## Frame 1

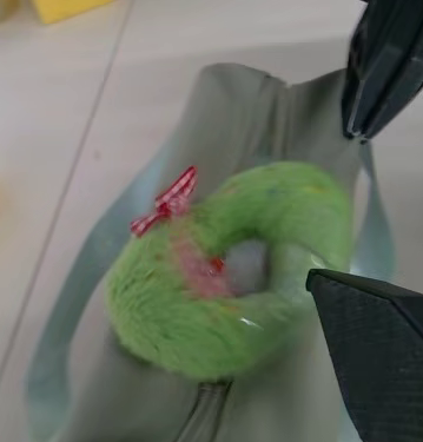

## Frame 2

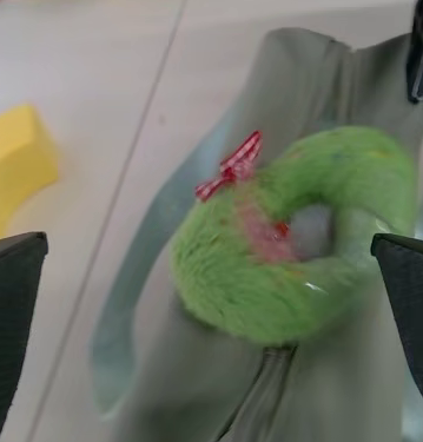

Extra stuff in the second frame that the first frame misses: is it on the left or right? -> left
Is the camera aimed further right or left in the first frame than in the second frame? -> right
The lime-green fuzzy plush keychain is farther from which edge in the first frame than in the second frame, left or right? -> right
